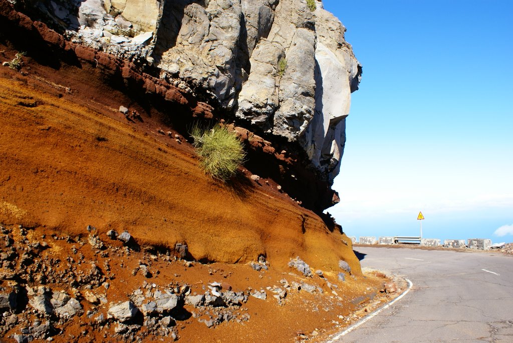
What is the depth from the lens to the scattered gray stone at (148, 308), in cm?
528.1
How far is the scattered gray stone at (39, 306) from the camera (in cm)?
438.3
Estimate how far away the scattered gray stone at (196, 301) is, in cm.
610.2
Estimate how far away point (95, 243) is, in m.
5.81
